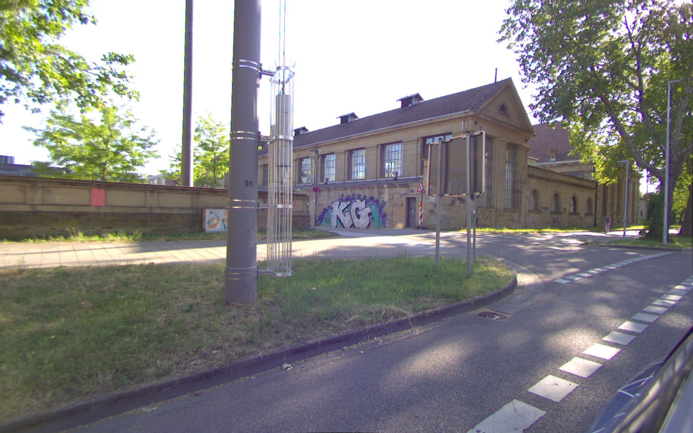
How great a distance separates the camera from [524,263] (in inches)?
385

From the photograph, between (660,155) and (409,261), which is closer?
(409,261)

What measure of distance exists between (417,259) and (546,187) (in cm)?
3059

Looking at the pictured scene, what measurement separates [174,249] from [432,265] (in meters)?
6.28

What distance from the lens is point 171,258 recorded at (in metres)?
7.92

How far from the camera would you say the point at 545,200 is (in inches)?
1316

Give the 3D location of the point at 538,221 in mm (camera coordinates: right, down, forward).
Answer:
(17760, 804, 32403)

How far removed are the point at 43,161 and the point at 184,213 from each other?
7595mm

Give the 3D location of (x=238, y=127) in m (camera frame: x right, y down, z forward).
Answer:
(-1.41, -1.11, 4.89)

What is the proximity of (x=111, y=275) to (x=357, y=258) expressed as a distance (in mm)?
5015

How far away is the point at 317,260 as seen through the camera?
26.9 feet

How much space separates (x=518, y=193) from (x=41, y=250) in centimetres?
3087

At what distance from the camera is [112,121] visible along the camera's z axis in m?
18.3

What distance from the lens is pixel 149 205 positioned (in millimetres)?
12197

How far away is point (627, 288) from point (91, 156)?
20.1 meters

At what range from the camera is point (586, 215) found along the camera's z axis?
4076 cm

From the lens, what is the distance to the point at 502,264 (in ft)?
29.4

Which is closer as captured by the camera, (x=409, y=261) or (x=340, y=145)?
(x=409, y=261)

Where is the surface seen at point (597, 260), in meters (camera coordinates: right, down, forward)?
(7.85, 1.42, 11.01)

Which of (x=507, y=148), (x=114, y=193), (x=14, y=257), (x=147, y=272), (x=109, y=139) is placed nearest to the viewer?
(x=147, y=272)

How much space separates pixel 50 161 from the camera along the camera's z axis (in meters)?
15.3

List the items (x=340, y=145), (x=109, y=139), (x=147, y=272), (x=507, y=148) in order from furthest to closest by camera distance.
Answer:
1. (x=340, y=145)
2. (x=507, y=148)
3. (x=109, y=139)
4. (x=147, y=272)

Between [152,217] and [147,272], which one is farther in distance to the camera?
[152,217]
